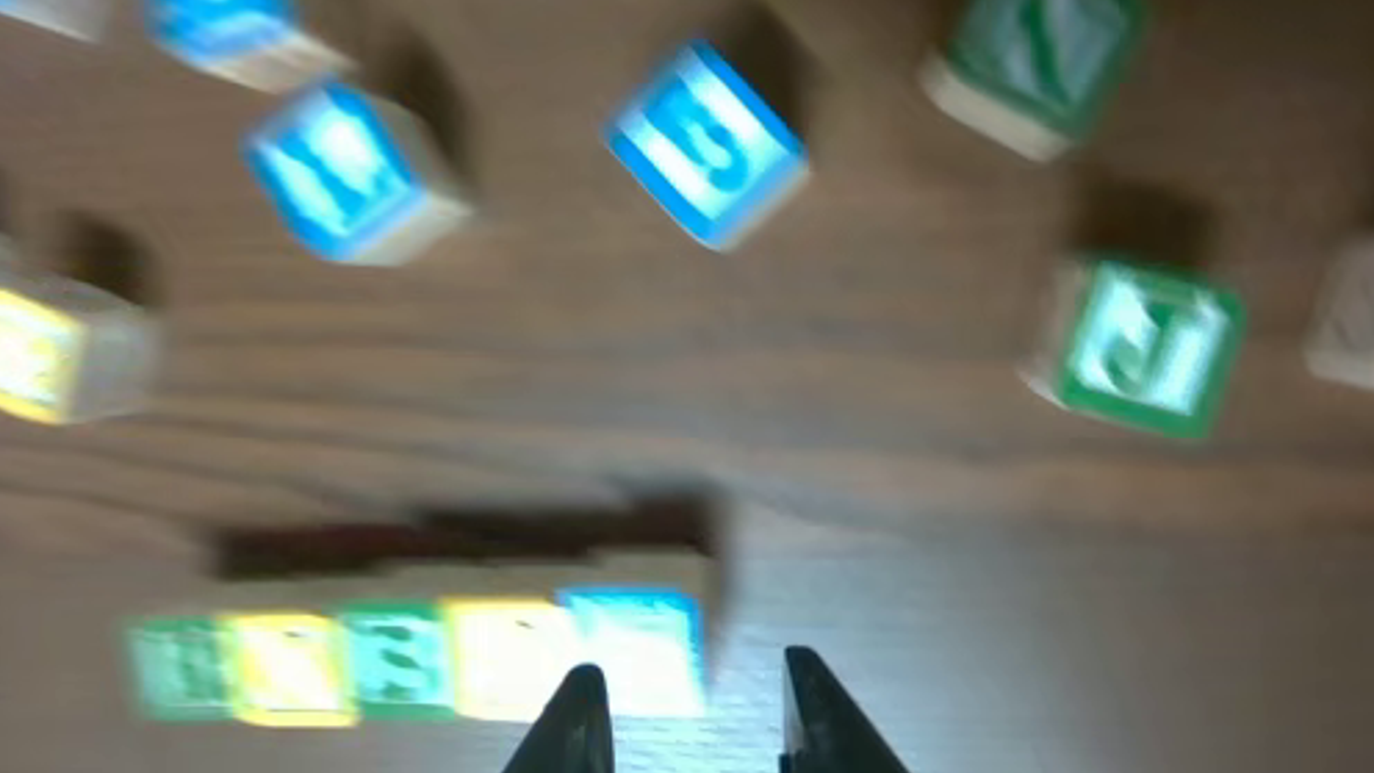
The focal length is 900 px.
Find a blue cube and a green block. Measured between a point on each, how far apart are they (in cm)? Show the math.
Blue cube: at (705, 142), depth ≈ 19.1 cm
Green block: at (1153, 339), depth ≈ 17.9 cm
Offset across the image ≈ 9.9 cm
Depth offset = 19.1 - 17.9 = 1.2 cm
Distance = √(offset across the image² + depth offset²) = √(9.9² + 1.2²) = 10.0 cm
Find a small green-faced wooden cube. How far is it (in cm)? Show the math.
Pixel: (1023, 73)
Edges: (967, 8), (1109, 89)
Size in the image = √((1109 - 967)² + (89 - 8)²) = 163 px
Physical size ≈ 3.2 cm
Distance = focal length · physical size / size in the image = 900 · 3.2 / 163 = 17.7 cm
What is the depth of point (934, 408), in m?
0.22
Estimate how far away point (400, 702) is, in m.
0.22
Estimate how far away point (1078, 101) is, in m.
0.18
